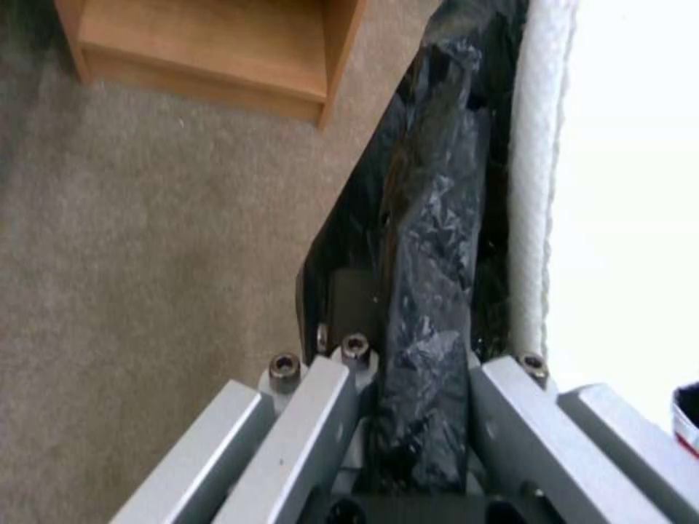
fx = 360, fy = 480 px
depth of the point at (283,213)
Roughly 24 in

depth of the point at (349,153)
Roughly 27 in

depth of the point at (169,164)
Roughly 22 in

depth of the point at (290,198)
Roughly 24 in

